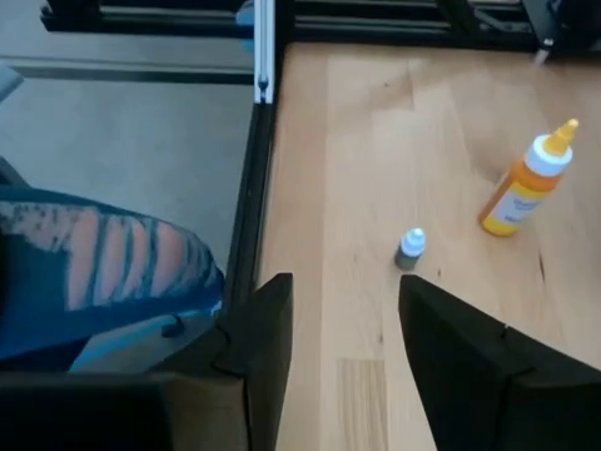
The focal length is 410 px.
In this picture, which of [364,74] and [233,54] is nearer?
[364,74]

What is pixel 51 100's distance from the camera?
159.6 cm

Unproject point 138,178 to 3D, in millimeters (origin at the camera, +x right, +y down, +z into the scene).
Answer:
(-548, -159, 1392)

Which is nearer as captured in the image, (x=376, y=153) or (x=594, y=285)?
(x=594, y=285)

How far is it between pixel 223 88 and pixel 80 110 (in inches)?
21.47

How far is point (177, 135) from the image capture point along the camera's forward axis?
4.899ft

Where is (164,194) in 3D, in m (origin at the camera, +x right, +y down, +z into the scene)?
(-0.447, -0.101, 1.355)

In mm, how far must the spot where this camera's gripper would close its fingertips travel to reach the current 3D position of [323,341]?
208

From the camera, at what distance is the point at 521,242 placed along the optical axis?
13.62 inches

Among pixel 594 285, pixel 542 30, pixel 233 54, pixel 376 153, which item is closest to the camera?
pixel 594 285

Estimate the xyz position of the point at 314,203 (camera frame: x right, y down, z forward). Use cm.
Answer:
(1.3, -2.0, 37.0)

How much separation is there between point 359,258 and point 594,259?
0.20 meters

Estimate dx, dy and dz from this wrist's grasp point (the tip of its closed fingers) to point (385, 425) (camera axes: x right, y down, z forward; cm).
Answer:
(4.4, 11.8, 16.6)

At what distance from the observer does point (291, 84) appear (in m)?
0.45

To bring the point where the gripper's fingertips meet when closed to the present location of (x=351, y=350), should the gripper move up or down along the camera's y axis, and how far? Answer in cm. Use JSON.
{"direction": "down", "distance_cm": 7.4}

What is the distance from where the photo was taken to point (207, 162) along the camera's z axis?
4.668 ft

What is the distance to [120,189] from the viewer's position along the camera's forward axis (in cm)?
136.8

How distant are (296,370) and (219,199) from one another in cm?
109.0

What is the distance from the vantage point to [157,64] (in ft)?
5.58

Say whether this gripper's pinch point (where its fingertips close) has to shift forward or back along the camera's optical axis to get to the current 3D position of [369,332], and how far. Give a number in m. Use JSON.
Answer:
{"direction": "forward", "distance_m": 0.199}

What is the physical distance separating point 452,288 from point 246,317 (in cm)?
28.3

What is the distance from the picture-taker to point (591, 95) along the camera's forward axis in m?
0.44

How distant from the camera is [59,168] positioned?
4.664ft

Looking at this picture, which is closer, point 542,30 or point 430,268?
point 430,268

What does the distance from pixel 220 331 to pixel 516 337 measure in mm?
52

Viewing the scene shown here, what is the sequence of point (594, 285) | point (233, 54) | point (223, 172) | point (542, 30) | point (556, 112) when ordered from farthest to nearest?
1. point (233, 54)
2. point (223, 172)
3. point (542, 30)
4. point (556, 112)
5. point (594, 285)

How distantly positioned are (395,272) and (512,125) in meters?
0.22
